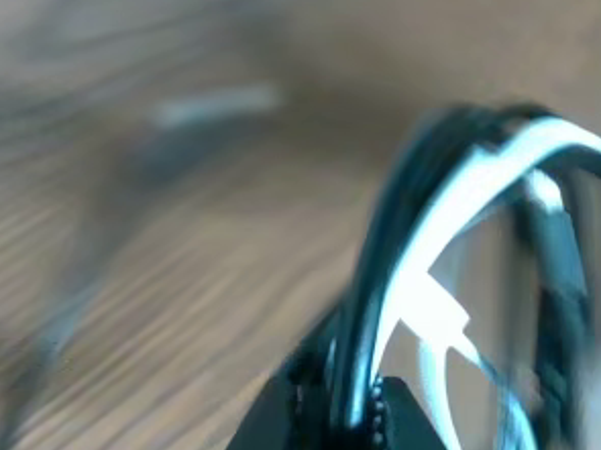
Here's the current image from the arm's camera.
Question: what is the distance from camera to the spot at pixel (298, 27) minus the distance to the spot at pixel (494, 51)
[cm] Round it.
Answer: -12

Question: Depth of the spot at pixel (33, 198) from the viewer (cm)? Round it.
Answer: 33

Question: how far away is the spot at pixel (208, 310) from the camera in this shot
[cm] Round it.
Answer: 35

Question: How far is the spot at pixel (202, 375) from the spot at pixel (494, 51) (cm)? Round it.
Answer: 43

